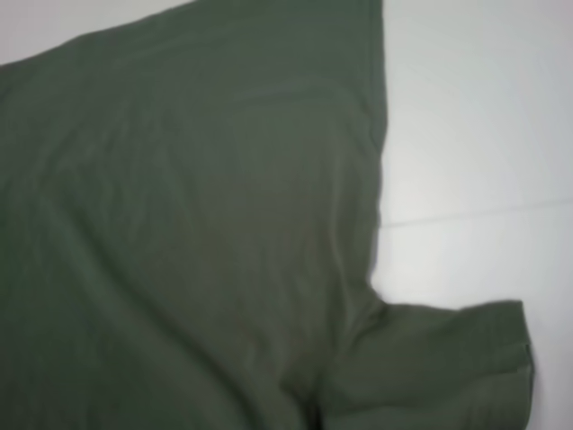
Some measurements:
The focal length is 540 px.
Prompt: Can you tell if the spot at pixel (196, 65) is closer to the camera than the shirt at (198, 233)?
Response: no

Prompt: Depth ordering question: the spot at pixel (207, 44) in front of the spot at pixel (70, 67) relative to the camera?
Response: yes

Prompt: Of the spot at pixel (27, 181) and the spot at pixel (406, 42), which has the smaller depth?
Response: spot at pixel (406, 42)

Prompt: How far off is the spot at pixel (195, 127) from whoever took this picture, in millimeters? Leave out the unit.
Response: 527

Prompt: Give the depth of the spot at pixel (343, 91) relative to the camera. In millimeters, please. Leave out the unit.
Response: 477

Prompt: Estimate the true distance between the spot at pixel (27, 181) and the shirt at (198, 233). In millimeters, please. Leave out the unit.
Response: 252

Prompt: How much is the distance from the spot at pixel (207, 44) to the spot at pixel (196, 65), in millimeters? Leave out the unit.
Response: 33

